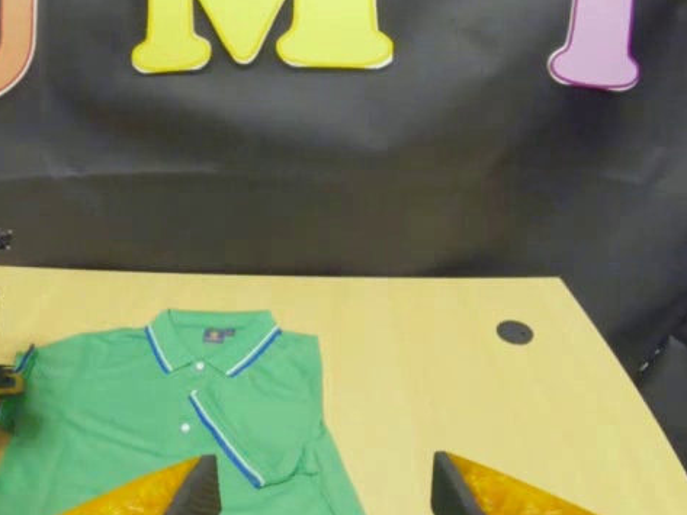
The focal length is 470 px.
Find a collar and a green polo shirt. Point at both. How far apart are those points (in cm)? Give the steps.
Collar: pixel (231, 354), depth ≈ 56.3 cm
Green polo shirt: pixel (185, 386), depth ≈ 50.9 cm
Offset across the image ≈ 5.7 cm
Depth offset = 56.3 − 50.9 = 5.4 cm
Total distance = √(offset across the image² + depth offset²) = √(5.7² + 5.4²) = 7.9 cm
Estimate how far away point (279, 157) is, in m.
0.630
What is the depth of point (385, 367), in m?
0.556
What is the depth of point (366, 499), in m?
0.384
